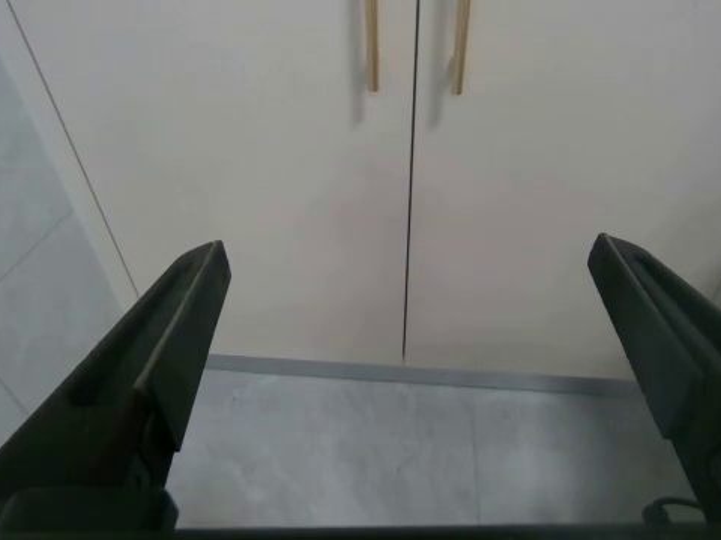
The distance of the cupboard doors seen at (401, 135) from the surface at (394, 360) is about 37.1 cm.
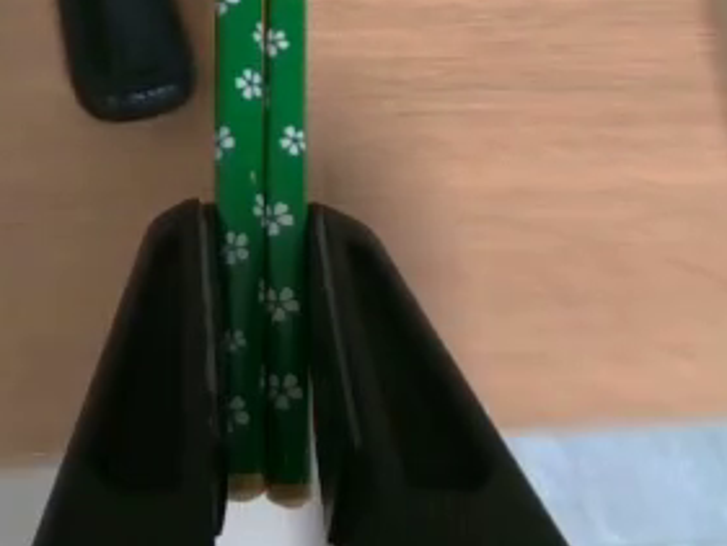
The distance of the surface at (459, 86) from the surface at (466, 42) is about 0.9 cm.
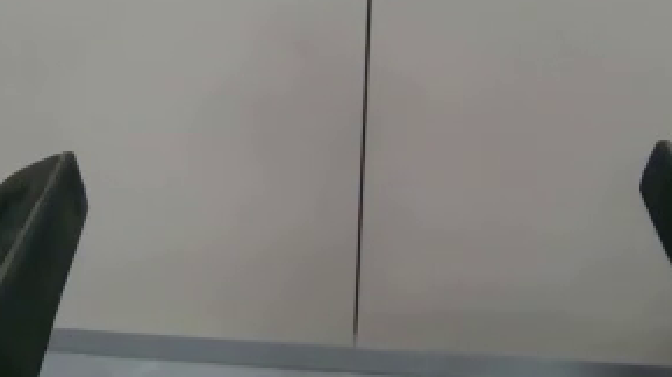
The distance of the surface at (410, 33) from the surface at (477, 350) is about 35.4 cm.
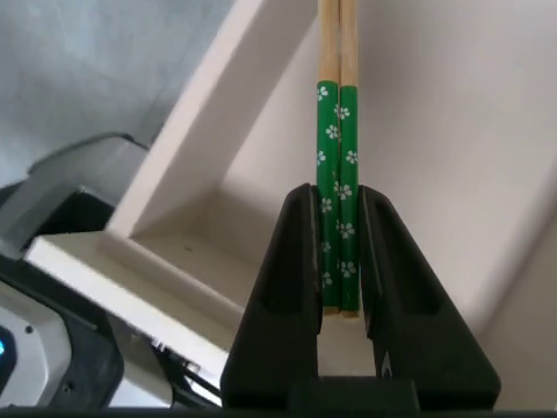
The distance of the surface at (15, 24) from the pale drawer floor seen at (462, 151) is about 96.3 cm.
